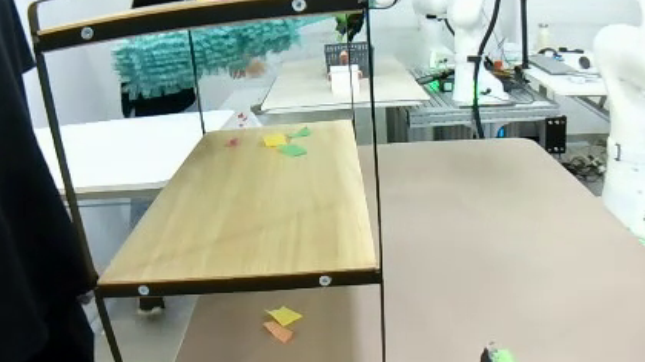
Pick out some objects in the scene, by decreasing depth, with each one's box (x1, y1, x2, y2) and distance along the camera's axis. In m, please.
1. white table: [261, 58, 430, 114]; 2.200 m
2. white table: [525, 66, 610, 120]; 1.863 m
3. white table: [35, 110, 237, 199]; 1.263 m

